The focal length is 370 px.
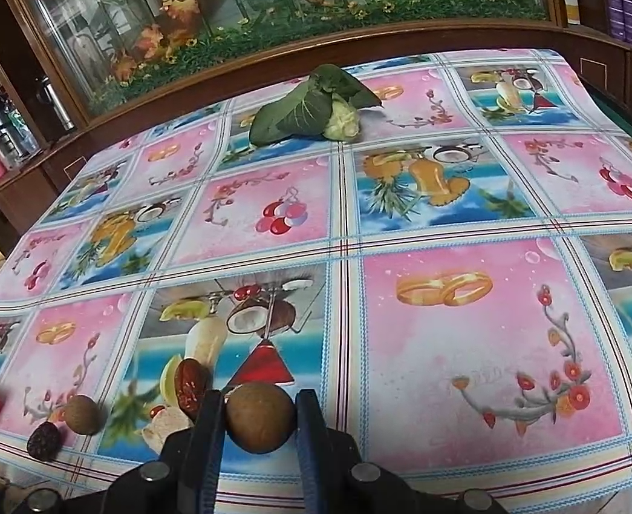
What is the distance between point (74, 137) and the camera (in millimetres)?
1177

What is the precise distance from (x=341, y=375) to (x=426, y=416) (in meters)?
0.04

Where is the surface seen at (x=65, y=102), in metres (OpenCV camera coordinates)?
(-0.941, -0.654, 1.132)

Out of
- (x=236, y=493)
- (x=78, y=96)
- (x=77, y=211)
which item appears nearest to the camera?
(x=236, y=493)

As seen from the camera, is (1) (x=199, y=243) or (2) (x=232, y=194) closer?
(1) (x=199, y=243)

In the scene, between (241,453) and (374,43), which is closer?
(241,453)

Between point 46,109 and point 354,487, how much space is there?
174.2 cm

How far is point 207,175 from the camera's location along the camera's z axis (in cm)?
37.4

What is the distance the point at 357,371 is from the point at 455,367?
0.05 m

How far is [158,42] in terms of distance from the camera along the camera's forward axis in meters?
1.04

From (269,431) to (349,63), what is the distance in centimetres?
116.0

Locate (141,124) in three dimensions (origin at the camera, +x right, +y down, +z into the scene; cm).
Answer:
(-61.4, -50.8, 120.0)

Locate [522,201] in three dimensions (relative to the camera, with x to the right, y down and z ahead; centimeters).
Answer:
(14.5, -4.2, 23.0)

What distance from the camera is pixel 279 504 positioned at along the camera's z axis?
0.12 metres

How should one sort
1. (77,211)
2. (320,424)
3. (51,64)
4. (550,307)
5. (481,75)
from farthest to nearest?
(51,64) → (77,211) → (481,75) → (550,307) → (320,424)

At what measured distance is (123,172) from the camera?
0.47 metres

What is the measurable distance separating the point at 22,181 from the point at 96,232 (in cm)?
128.2

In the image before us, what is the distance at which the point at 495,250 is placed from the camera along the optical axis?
0.663 ft

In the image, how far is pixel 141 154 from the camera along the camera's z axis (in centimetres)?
48.1

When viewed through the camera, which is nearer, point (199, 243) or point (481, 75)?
point (199, 243)

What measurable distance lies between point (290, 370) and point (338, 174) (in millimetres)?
182

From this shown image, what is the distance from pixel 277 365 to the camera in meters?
0.18

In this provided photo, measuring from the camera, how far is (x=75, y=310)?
257 millimetres
